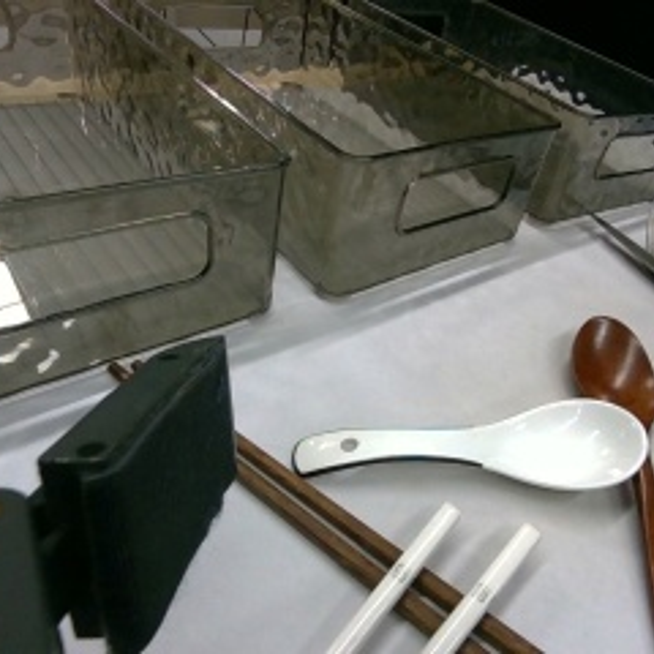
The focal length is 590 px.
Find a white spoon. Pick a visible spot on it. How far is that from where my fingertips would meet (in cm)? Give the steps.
Where the fingertips would meet: at (456, 366), depth ≈ 11.4 cm
White spoon: at (568, 445), depth ≈ 24.0 cm
Forward = object depth − fingertip depth = 24.0 − 11.4 = 12.6 cm
Right of the fingertips ≈ 5.6 cm
Down from the fingertips ≈ 4.1 cm
Distance = √(forward² + right² + down²) = √(12.6² + 5.6² + 4.1²) = 14.4 cm
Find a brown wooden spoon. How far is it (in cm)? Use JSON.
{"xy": [611, 369], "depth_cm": 26.8}
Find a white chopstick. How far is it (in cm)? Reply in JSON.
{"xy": [396, 581], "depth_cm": 18.3}
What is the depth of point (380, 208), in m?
0.27
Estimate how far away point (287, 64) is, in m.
0.48
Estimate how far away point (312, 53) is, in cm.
48.4
